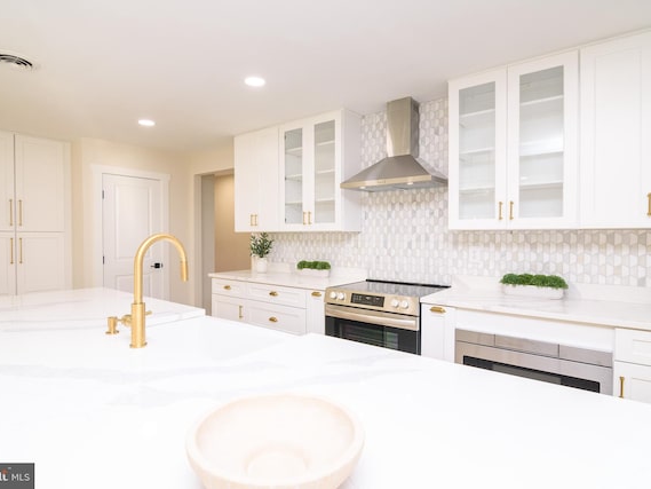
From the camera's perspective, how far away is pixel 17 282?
12.6ft

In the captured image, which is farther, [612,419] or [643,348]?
[643,348]

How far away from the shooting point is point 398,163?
2.82 m

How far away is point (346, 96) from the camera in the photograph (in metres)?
2.87

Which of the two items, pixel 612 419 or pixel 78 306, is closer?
pixel 612 419

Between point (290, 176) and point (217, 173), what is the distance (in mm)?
1745

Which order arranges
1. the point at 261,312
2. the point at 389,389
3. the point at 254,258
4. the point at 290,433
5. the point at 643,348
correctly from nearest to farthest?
the point at 290,433, the point at 389,389, the point at 643,348, the point at 261,312, the point at 254,258

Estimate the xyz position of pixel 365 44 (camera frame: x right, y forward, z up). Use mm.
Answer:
(220, 2085, 1105)

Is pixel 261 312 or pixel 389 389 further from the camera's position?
pixel 261 312

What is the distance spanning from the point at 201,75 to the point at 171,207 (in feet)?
8.84

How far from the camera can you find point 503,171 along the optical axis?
2348mm

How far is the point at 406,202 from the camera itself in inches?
123

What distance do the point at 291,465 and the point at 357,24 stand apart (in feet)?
6.42

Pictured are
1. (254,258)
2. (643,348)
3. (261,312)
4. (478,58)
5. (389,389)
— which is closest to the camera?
(389,389)

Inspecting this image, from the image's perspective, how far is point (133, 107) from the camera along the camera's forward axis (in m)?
3.05

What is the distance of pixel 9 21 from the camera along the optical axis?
6.03 ft

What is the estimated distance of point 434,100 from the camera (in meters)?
2.93

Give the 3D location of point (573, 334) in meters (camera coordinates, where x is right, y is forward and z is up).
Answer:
(1.25, 1.91, -0.45)

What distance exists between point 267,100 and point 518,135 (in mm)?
1797

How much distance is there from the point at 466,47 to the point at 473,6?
386mm

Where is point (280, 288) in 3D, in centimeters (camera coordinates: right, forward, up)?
(-38, 319, -37)

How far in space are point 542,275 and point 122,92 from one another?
3160 millimetres

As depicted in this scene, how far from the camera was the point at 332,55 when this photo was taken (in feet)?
7.27
